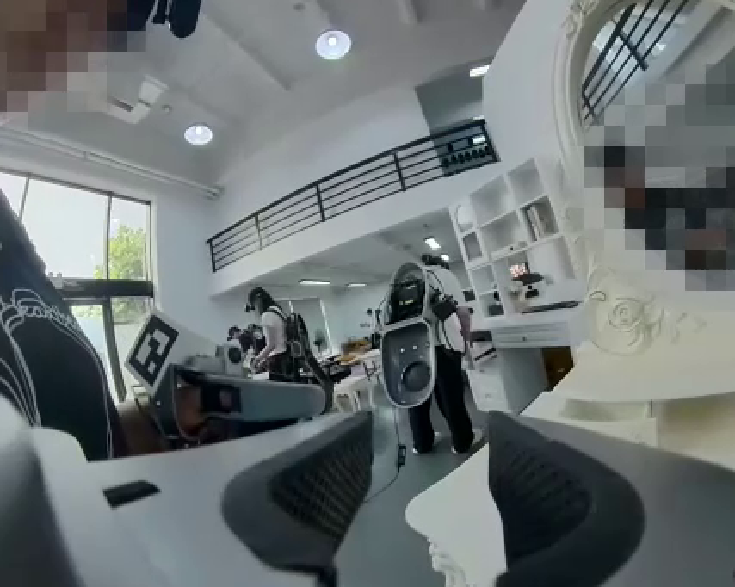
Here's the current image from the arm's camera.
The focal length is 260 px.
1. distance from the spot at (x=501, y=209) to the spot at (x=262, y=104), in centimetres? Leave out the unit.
505
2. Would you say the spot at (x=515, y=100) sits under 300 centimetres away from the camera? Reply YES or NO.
YES.
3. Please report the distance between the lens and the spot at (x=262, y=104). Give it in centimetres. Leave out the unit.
441
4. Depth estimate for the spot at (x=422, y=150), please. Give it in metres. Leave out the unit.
3.77
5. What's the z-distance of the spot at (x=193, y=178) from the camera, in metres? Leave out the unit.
5.24
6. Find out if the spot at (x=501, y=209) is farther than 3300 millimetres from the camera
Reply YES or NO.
NO.
